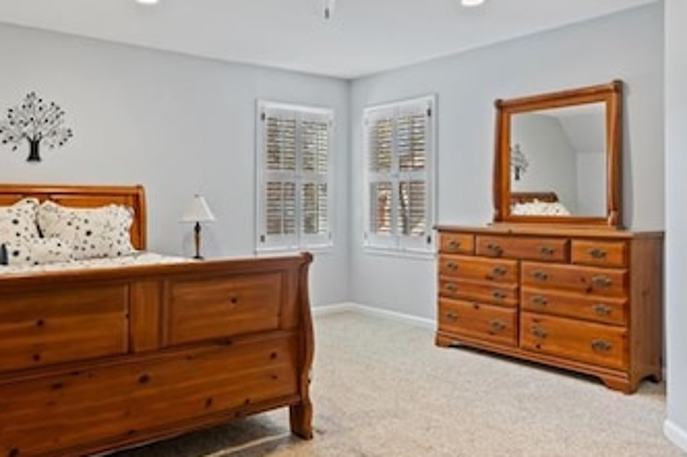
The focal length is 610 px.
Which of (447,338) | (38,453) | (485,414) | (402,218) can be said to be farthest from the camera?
(402,218)

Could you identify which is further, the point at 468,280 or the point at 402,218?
the point at 402,218

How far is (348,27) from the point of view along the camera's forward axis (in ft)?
14.8

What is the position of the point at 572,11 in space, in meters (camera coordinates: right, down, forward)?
(1.56, -1.50, 4.24)

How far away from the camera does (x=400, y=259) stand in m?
5.97

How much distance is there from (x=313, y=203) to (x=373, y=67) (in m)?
1.47

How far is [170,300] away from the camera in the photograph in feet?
8.68

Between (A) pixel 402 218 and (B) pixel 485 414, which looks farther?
(A) pixel 402 218

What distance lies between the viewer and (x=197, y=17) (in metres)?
4.19

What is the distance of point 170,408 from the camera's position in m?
2.65

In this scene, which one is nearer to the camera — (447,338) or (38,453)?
(38,453)

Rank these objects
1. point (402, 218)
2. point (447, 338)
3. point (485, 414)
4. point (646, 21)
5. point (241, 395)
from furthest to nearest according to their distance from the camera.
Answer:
point (402, 218) > point (447, 338) > point (646, 21) > point (485, 414) > point (241, 395)

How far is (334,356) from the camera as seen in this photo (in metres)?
4.56

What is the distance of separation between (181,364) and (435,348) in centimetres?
265

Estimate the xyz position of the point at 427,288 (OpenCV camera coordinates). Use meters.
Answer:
(0.75, 0.53, 5.68)

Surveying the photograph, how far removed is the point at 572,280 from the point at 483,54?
2125 millimetres

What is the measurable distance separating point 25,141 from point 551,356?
4012mm

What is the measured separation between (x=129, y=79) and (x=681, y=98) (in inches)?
154

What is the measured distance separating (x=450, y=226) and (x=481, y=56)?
149 centimetres

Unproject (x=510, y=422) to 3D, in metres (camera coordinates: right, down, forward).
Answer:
(0.85, 1.00, 3.30)

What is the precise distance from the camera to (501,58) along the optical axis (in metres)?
5.06

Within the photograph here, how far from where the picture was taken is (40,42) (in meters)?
4.39

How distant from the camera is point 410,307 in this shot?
584cm
